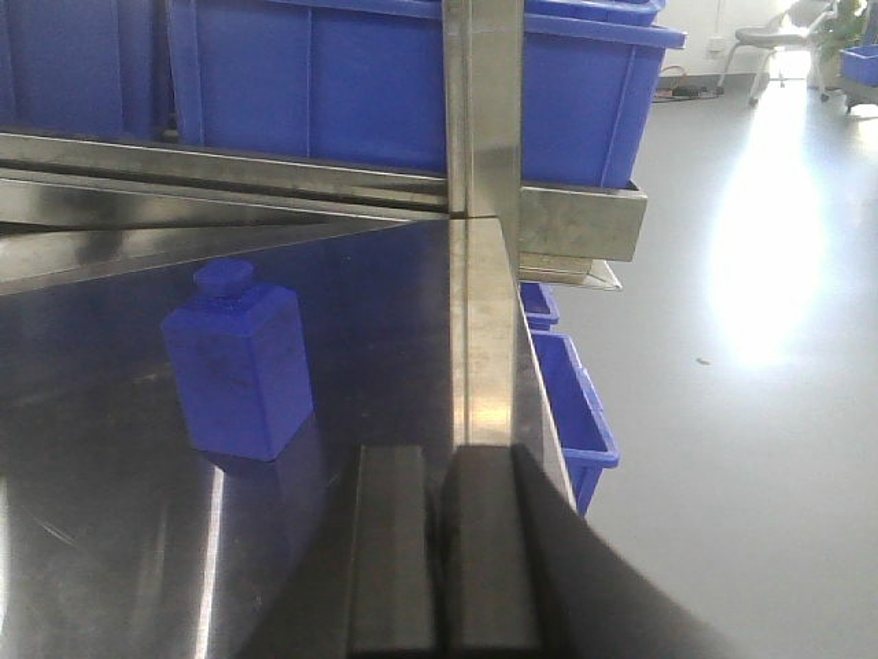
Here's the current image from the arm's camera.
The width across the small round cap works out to 1.0 inches.
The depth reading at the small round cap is 12.0 inches.
